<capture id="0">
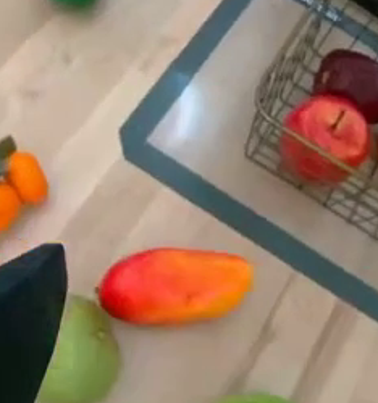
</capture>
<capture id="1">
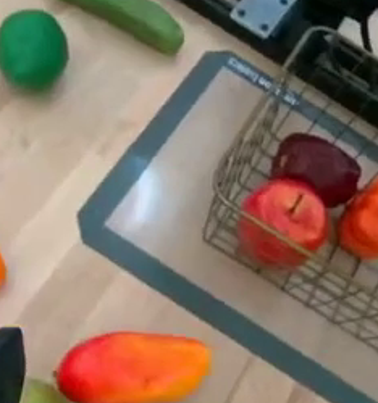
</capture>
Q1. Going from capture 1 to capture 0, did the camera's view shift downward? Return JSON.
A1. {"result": "yes"}

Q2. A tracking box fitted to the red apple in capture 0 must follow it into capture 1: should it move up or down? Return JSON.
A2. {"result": "down"}

